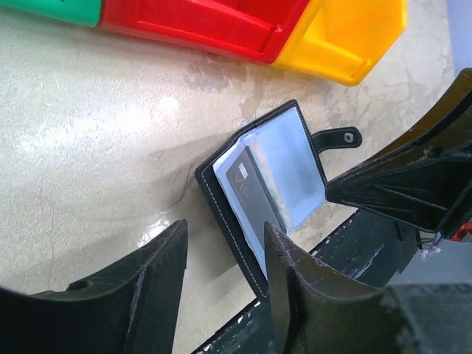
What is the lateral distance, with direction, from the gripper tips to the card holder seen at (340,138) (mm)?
From here, 105 mm to the right.
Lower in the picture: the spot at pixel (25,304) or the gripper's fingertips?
The spot at pixel (25,304) is lower in the picture.
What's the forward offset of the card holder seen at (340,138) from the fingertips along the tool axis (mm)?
It's 132 mm.
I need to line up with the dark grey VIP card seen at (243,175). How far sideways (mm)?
For the dark grey VIP card seen at (243,175): 11 mm to the right.
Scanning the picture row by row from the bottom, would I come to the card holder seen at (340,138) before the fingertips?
No.
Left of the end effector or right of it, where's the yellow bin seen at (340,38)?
right
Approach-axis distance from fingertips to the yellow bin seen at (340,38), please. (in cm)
Something like 21.7 cm.
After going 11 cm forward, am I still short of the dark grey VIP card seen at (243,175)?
No.
